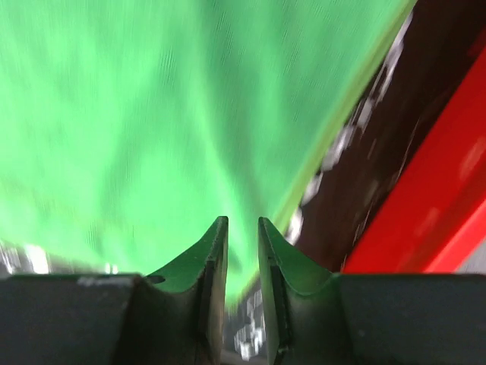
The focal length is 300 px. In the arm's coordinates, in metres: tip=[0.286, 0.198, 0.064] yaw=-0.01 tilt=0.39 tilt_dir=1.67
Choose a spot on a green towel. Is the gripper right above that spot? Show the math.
Green towel: pixel (157, 117)
Spot straight below the gripper: (246, 177)
Gap right in the picture ≈ -0.052 m
Gap up in the picture ≈ 0.041 m
Picture right, in the arm's axes = (cos(yaw), sin(yaw)) = (cos(-0.01), sin(-0.01)) = (1.000, -0.010)
Picture up, in the arm's axes = (-sin(yaw), cos(yaw)) = (0.010, 1.000)
Move = gap right · picture right + gap up · picture up = -0.052 · (1.000, -0.010) + 0.041 · (0.010, 1.000) = (-0.052, 0.042) m
Goal = tip + move = (0.286, 0.198) + (-0.052, 0.042) = (0.234, 0.240) m
Distance to move = √((-0.052)² + 0.042²) = 0.067 m
Lined up (within 0.02 m)? 0.067 ≥ 0.02, so no
